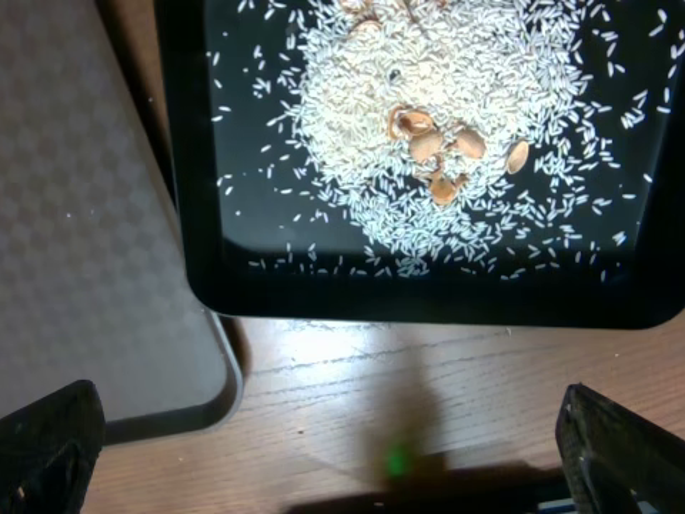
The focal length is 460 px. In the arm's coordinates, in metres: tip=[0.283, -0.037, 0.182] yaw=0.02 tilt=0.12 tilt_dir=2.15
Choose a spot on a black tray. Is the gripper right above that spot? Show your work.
Black tray: pixel (681, 147)
Where the gripper would land: (345, 208)
Gap right in the image ~ 0.177 m
Gap up in the image ~ 0.039 m
Image right, in the arm's axes = (cos(yaw), sin(yaw)) = (cos(0.02), sin(0.02)) = (1.000, 0.020)
Image up, in the arm's axes = (-sin(yaw), cos(yaw)) = (-0.020, 1.000)
Move = gap right * image right + gap up * image up = 0.177 * (1.000, 0.020) + 0.039 * (-0.020, 1.000) = (0.176, 0.043) m
Target = tip + move = (0.283, -0.037) + (0.176, 0.043) = (0.459, 0.006) m
Length of the move = sqrt(0.176**2 + 0.043**2) = 0.181 m
Lined up (within 0.02 m)? 0.181 >= 0.02, so no
